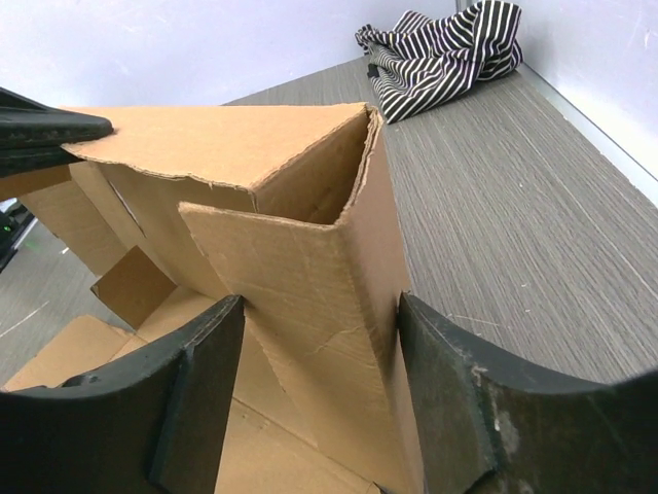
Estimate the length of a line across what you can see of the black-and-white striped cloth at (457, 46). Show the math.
True size ≈ 19.7 cm
Endpoints: (370, 77), (518, 26)
Size in pixels = √((518 - 370)² + (77 - 26)²) = 157 px
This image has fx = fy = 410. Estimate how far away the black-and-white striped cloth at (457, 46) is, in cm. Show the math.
Distance from the camera = focal length · true size / size in pixels = 410 · 19.7 / 157 = 51.4 cm
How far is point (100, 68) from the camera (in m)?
0.726
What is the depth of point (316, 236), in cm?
9.8
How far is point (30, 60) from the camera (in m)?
0.715
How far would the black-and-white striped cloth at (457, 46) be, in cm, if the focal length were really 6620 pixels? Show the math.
Distance from the camera = focal length · true size / size in pixels = 6620 · 19.7 / 157 = 830.7 cm
